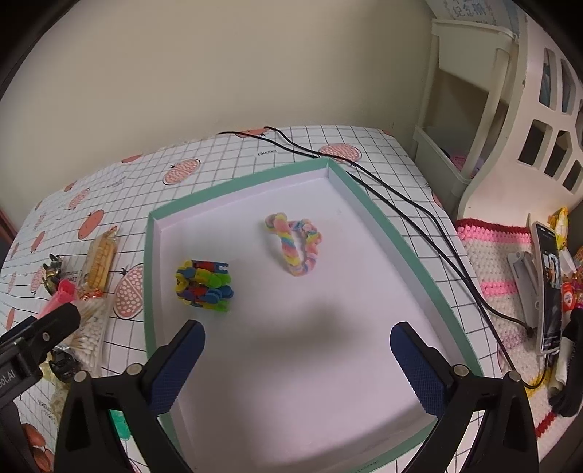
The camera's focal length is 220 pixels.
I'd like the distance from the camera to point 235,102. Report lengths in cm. Approximately 36.2 cm.
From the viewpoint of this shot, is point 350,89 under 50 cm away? yes
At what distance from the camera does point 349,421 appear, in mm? 127 mm or so.
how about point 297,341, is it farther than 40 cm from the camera no
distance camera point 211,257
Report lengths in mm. Around 211 mm.
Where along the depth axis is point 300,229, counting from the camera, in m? 0.211 m or so.
